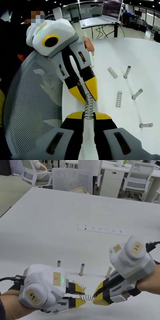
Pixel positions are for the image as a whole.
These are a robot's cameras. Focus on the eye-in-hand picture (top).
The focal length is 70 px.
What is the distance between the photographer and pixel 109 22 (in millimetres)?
299

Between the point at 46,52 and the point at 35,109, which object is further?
the point at 35,109

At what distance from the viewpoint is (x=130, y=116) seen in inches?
5.92

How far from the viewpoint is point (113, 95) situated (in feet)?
0.68

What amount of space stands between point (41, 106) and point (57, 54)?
169 millimetres

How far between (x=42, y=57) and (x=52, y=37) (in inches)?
7.79

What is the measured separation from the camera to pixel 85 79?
0.13 m

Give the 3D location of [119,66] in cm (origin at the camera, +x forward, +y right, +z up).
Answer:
(26.7, 17.1, 6.1)

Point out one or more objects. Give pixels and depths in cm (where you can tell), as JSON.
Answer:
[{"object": "spring", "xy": [88, 106]}, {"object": "pins", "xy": [127, 72], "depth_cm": 20.2}]

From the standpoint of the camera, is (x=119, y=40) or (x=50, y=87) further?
(x=119, y=40)

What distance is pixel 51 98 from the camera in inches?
9.37

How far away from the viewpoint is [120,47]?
34.5cm

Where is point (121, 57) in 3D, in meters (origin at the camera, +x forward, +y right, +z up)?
(0.297, 0.207, 0.117)

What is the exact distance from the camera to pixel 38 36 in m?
0.08

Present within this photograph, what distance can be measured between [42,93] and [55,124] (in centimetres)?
12.0

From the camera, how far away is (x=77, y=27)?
340.5 cm

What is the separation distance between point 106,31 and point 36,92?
335.6 cm

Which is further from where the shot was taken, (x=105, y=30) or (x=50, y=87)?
(x=105, y=30)
